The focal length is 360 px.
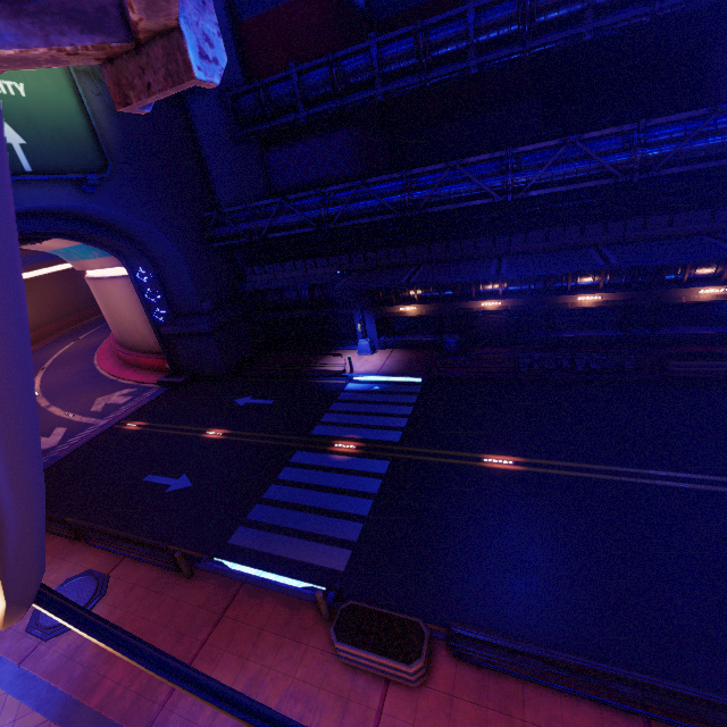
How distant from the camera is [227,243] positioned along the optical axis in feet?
79.8

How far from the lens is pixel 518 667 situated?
778 cm

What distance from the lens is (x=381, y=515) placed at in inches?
502

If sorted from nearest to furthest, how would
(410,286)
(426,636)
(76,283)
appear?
(426,636)
(410,286)
(76,283)

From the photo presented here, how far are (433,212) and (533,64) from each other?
23.9 meters

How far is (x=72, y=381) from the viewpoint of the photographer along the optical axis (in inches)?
1243

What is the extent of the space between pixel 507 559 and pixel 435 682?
12.5 feet

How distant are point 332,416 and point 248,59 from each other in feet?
78.3

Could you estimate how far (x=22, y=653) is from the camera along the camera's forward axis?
10.3 meters

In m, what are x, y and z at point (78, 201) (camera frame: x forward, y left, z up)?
(17.61, 13.78, 7.84)

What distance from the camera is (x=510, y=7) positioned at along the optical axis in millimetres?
17141

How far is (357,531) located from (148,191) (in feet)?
70.8

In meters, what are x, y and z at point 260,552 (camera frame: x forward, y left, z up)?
(12.21, 3.45, -6.35)

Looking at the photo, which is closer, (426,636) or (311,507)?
(426,636)

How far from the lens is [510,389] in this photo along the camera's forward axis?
60.6ft

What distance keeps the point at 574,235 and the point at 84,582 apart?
2508 centimetres

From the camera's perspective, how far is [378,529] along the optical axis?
1221 cm

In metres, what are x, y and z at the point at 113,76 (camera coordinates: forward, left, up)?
(1.26, 0.87, 0.99)

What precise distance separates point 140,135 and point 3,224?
26.5 metres

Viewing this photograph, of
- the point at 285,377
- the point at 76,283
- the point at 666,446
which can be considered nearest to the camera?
the point at 666,446

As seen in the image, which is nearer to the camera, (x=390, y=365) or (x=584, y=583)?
(x=584, y=583)

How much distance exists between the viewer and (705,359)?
16.1 m

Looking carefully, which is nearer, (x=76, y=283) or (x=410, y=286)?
(x=410, y=286)
